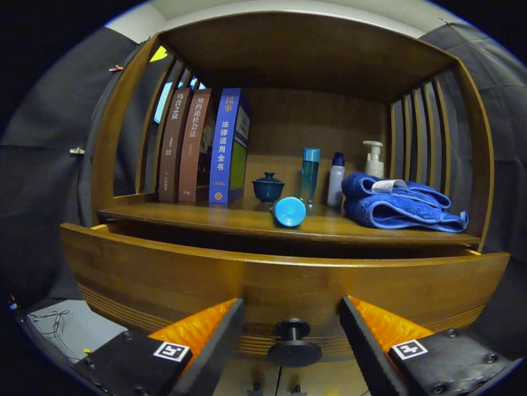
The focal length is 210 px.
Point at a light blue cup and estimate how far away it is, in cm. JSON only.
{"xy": [289, 211], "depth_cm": 20.6}
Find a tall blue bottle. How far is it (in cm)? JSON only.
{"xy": [310, 175], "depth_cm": 42.6}
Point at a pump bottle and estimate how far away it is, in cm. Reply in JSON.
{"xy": [374, 159], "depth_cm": 42.7}
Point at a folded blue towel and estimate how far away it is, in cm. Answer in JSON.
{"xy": [398, 204], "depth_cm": 23.5}
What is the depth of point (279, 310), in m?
0.142
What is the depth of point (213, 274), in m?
0.135
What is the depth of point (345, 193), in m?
0.361
